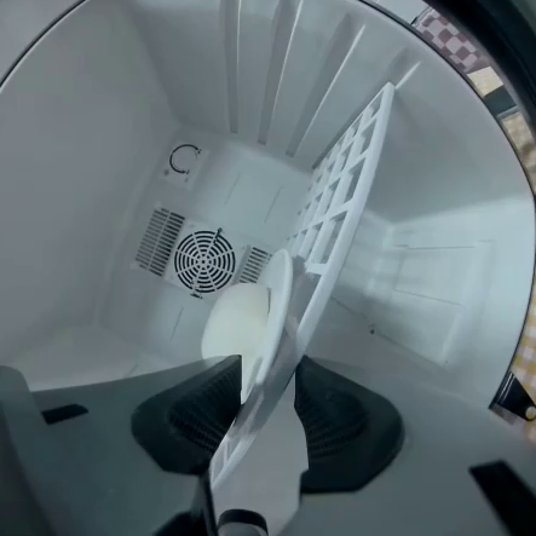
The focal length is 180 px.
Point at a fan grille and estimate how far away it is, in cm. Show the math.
Pixel: (201, 259)
Endpoints: (178, 279), (230, 244)
Size in the image = √((230 - 178)² + (279 - 244)²) = 63 px
Real size ≈ 8.6 cm
Depth = focal length × real size / size in the image = 180 × 8.6 / 63 = 24.6 cm
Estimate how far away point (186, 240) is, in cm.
23.5
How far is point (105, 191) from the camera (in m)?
0.16
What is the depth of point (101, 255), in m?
0.20
